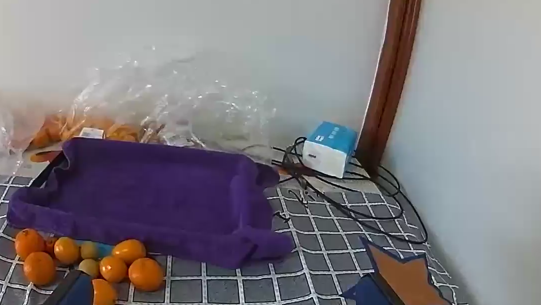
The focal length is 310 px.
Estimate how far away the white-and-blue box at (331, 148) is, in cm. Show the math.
Real size: about 9.2 cm
Endpoints: (306, 138), (350, 156)
Size in pixels = sqrt((350 - 306)^2 + (156 - 138)^2) = 48 px
Depth = focal length * real size / size in pixels = 310 * 9.2 / 48 = 59.4 cm
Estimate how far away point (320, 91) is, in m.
0.67
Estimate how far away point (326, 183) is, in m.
0.56
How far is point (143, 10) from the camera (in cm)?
54.5
